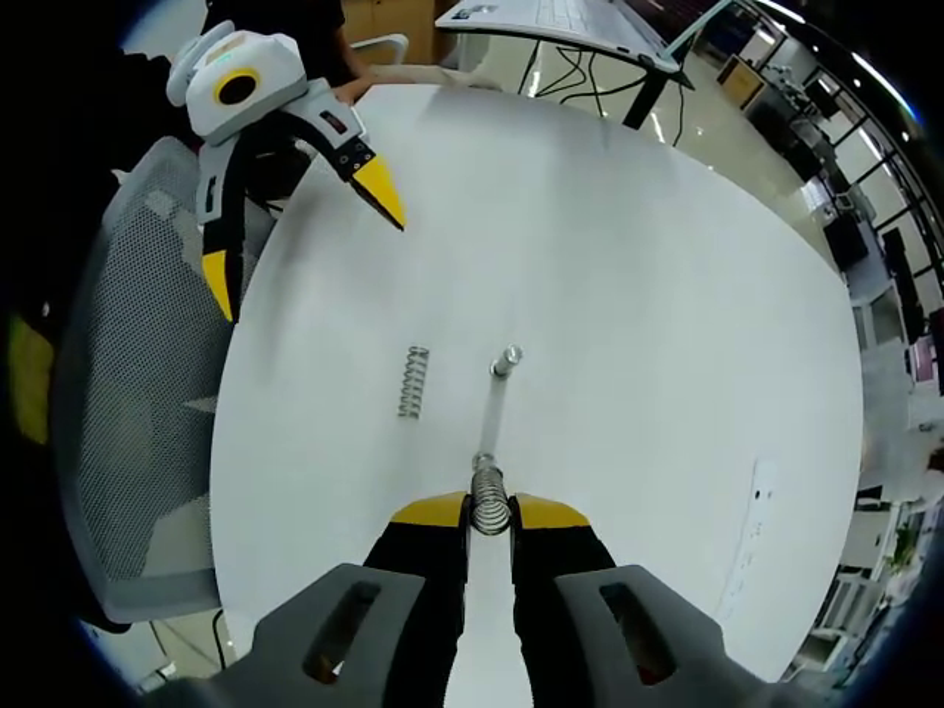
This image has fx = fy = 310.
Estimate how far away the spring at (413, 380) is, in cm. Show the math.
Real span ≈ 5.2 cm
Opposite edges: (408, 416), (418, 347)
Span in the image = √((418 − 408)² + (416 − 347)²) = 70 px
Distance from the camera = focal length × real span ÷ span in the image = 310 × 5.2 ÷ 70 = 23.0 cm
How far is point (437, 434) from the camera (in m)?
0.224
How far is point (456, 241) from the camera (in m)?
0.259
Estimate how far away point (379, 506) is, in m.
0.208
